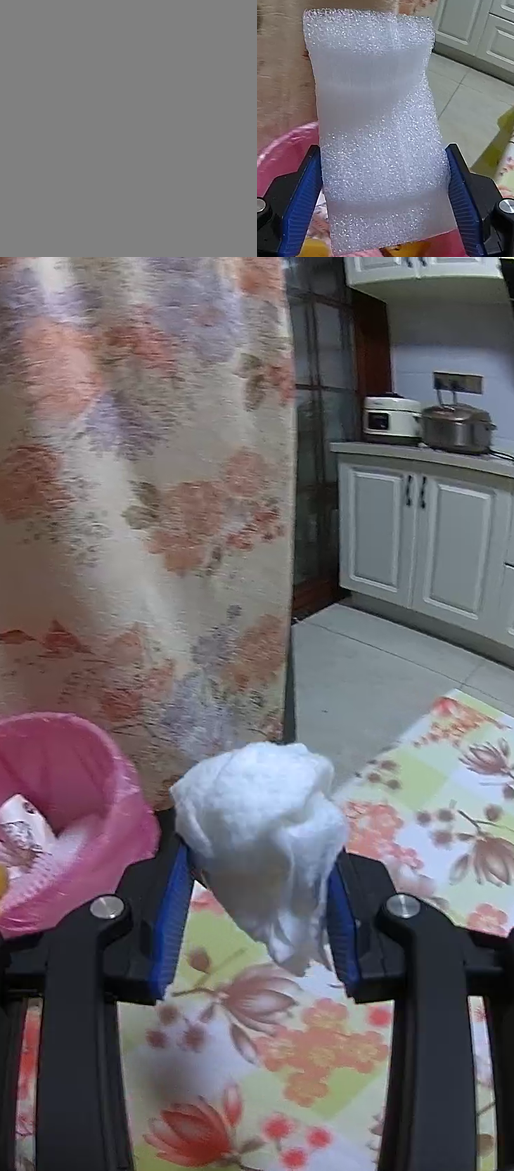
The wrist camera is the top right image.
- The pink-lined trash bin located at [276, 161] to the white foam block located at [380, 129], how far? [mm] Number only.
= 220
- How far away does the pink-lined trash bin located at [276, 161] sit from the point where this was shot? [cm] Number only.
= 29.6
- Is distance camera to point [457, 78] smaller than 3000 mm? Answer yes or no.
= yes
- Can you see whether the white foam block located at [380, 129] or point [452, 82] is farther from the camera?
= point [452, 82]
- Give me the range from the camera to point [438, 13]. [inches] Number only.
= 68.5
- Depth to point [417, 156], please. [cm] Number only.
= 11.5
